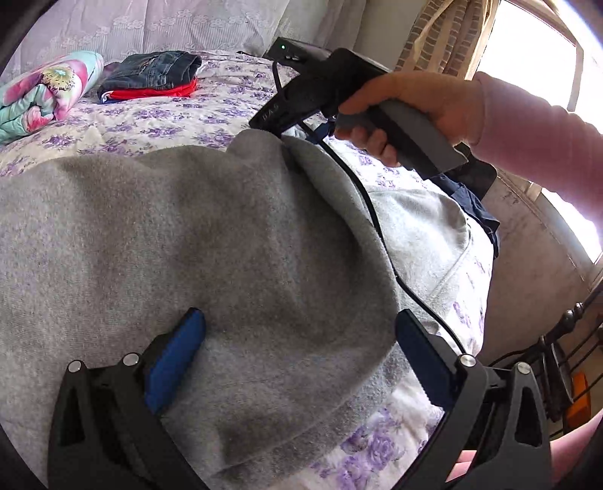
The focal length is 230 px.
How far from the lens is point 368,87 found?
141 millimetres

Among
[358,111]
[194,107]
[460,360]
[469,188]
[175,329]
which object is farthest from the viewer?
[469,188]

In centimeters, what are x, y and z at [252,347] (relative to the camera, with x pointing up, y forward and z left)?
(-5.1, 10.9, 2.4)

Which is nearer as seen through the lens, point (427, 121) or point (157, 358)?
point (157, 358)

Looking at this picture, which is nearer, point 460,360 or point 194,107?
point 460,360

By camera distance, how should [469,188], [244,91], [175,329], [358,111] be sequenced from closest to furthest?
[175,329], [358,111], [244,91], [469,188]

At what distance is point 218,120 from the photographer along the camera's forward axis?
0.332 metres

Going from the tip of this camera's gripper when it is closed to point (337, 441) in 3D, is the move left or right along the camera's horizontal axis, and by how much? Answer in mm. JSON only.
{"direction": "right", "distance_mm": 19}

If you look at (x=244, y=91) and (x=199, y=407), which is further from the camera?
(x=244, y=91)

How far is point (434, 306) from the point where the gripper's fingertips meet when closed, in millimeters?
118

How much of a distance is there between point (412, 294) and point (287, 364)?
110 mm

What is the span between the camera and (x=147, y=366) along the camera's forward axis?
61 mm

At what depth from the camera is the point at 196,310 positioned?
10.2 centimetres

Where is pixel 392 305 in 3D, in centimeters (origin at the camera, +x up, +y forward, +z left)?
(-3.3, 12.3, -5.4)

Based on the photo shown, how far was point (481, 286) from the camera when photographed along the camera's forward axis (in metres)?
0.247

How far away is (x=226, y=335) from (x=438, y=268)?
0.202 meters

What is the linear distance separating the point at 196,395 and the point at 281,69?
0.918 meters

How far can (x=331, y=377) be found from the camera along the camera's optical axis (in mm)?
101

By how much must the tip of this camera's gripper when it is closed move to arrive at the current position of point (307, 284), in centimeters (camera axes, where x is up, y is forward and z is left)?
(1.3, 0.9, -0.5)

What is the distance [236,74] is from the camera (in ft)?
1.791

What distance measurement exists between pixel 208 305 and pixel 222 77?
2.315ft

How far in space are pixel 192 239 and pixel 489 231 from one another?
1.938 ft

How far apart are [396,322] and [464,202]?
529 millimetres

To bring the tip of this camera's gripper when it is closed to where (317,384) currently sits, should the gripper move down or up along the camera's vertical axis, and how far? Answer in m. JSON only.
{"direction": "down", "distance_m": 0.031}

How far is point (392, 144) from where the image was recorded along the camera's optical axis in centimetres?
16.7

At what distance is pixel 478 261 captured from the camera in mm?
294

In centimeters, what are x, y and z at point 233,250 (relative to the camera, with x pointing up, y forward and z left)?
(-0.2, 13.4, 3.9)
